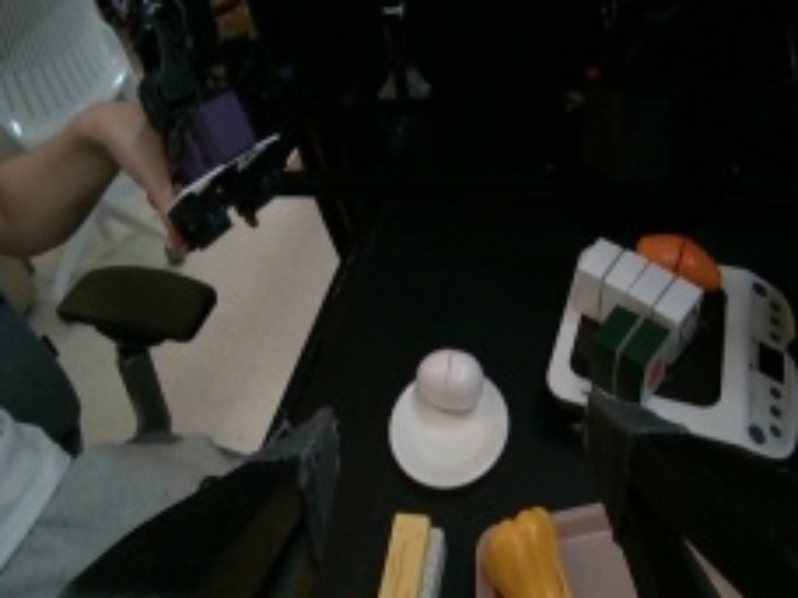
Q1. How far does the white plate lie from the point of view of this shot?
A: 155 centimetres
B: 24 centimetres
C: 44 centimetres
D: 83 centimetres
A1. C: 44 centimetres

Q2. In three-dimensional space, how far apart are the pale round dome @ [442, 382] and the white plate @ [442, 445]?
A: 4 centimetres
B: 18 centimetres
C: 8 centimetres
A2. A: 4 centimetres

Q3. Let's figure out how wide the pale round dome is.
A: 10 centimetres
B: 5 centimetres
A3. B: 5 centimetres

